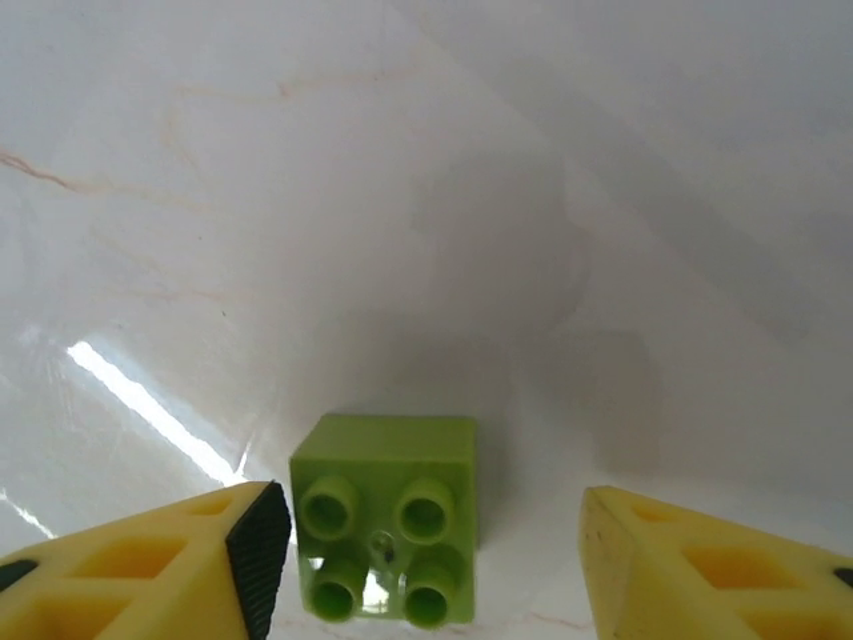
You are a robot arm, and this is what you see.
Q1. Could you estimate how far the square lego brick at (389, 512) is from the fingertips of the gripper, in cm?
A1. Approximately 0.8 centimeters.

